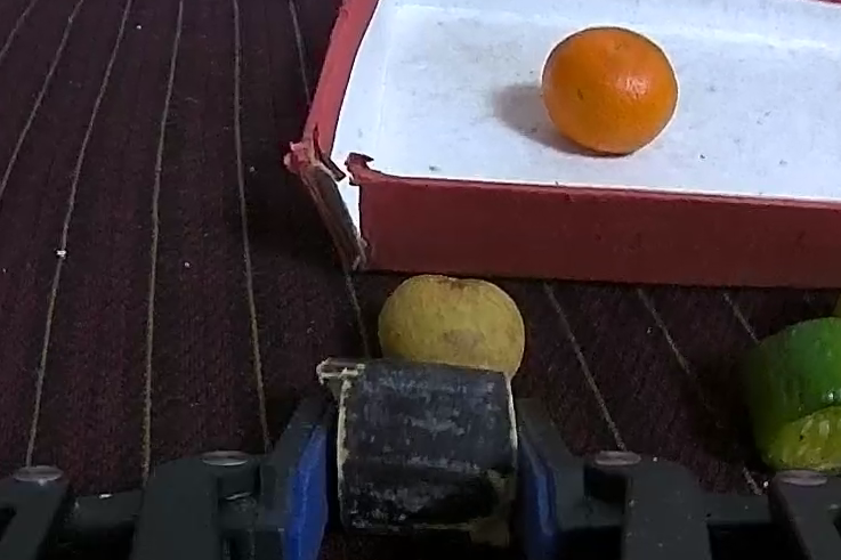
To slip past the red-rimmed white tray at x=825, y=141 without contact, should the gripper travel along the left or right part of the frame? Answer: left
Would a small pan to the right move the red-rimmed white tray at x=825, y=141 closer to the edge of the picture? Answer: no
